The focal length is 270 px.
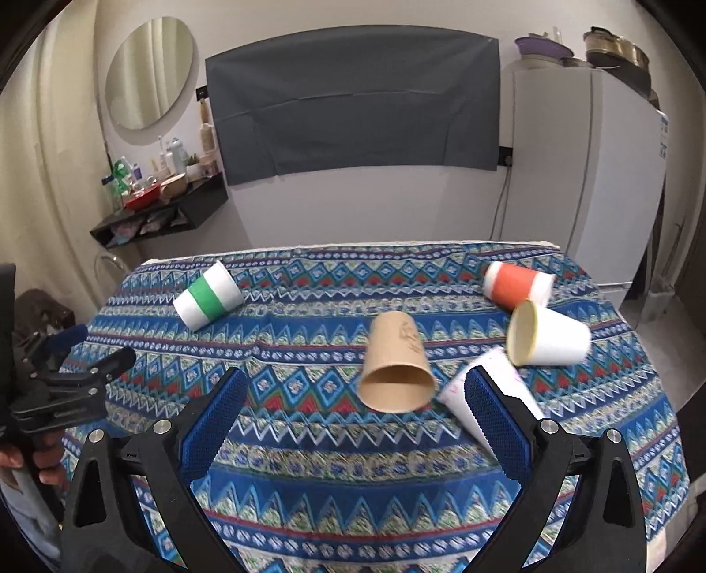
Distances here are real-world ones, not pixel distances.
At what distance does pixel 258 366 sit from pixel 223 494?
0.509 ft

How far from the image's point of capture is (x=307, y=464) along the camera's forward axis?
205mm

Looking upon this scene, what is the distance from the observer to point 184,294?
1.069ft

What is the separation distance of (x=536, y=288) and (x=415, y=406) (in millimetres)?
207

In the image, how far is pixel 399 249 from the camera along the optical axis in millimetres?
476

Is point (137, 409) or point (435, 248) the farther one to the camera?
point (435, 248)

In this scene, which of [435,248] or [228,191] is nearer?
[435,248]

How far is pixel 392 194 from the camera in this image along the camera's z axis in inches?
41.85

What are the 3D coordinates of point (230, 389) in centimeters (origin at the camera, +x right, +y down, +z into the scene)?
(-4.7, 3.7, 9.4)

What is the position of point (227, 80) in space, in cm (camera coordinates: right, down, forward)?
(-49.2, -85.5, 74.5)

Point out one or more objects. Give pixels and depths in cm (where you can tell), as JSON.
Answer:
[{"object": "brown cup", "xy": [396, 364]}, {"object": "patterned cloth", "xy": [309, 485], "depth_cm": 18.9}, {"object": "orange cup", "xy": [516, 284], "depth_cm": 30.0}]

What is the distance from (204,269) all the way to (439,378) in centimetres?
44.8

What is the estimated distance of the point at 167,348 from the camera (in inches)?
12.61

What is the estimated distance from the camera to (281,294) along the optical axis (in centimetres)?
39.3

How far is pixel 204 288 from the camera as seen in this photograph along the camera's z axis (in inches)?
12.97

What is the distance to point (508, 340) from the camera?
11.27 inches

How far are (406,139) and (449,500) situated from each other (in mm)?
1080

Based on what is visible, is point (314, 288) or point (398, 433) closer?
point (398, 433)
